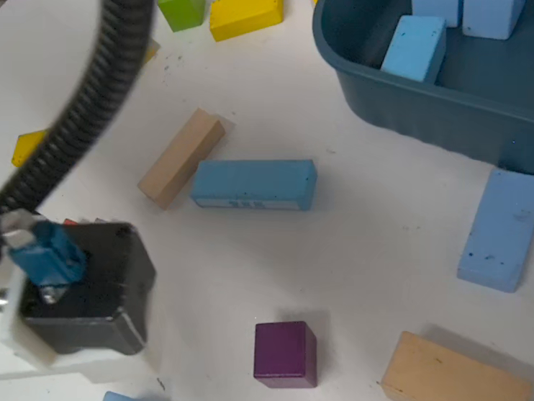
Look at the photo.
Check the length of the blue block @ (512, 199).
A: 0.063 meters
B: 0.122 meters
C: 0.033 meters
D: 0.235 meters
Answer:
A
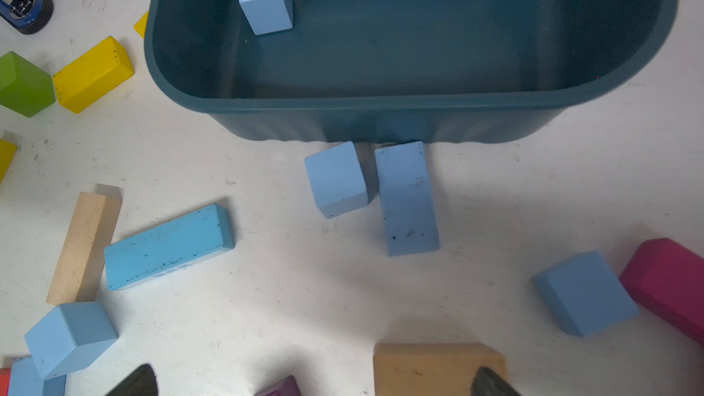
Check the length of the yellow brick @ (100, 69).
A: 0.043 meters
B: 0.064 meters
Answer:
B
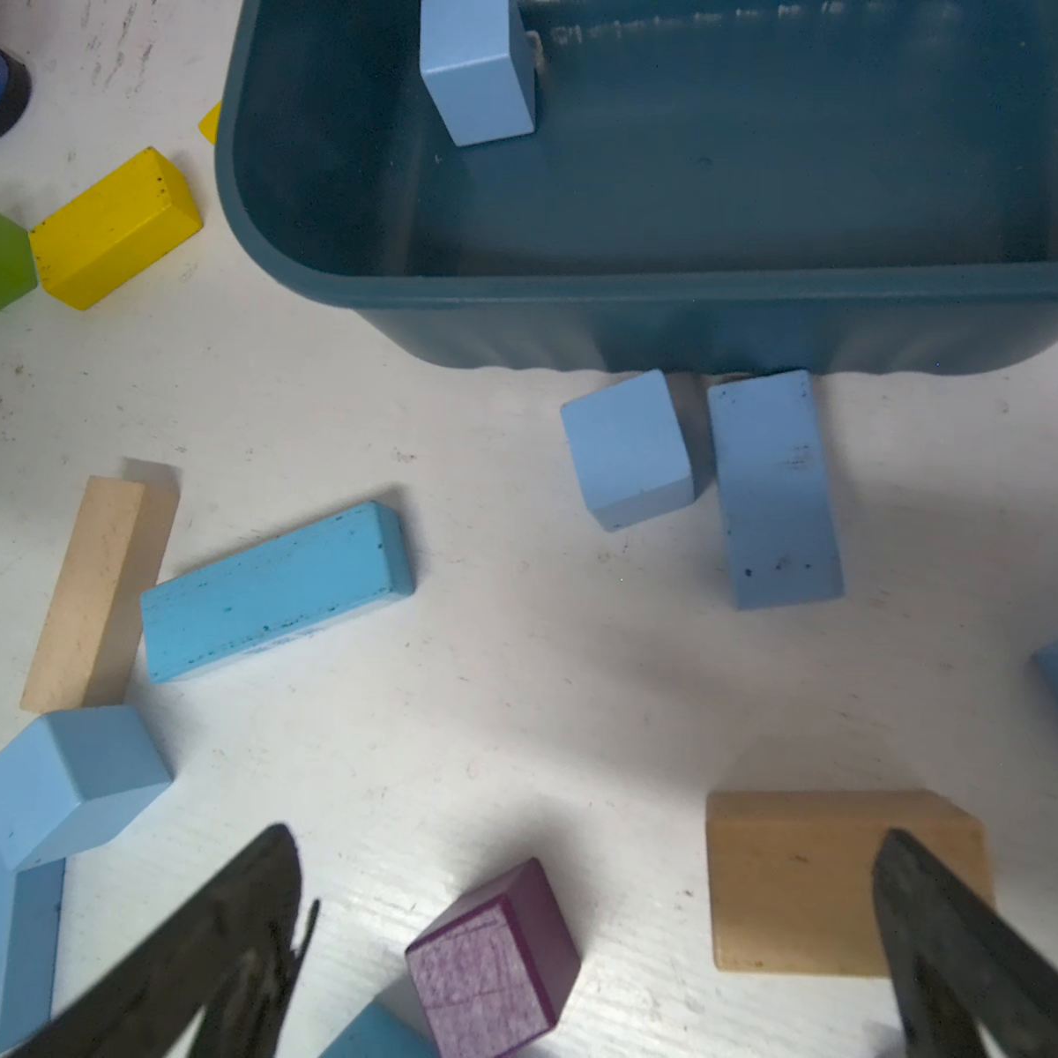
Check the length of the long blue brick @ (337, 567).
A: 0.045 meters
B: 0.176 meters
C: 0.089 meters
D: 0.023 meters
Answer:
C
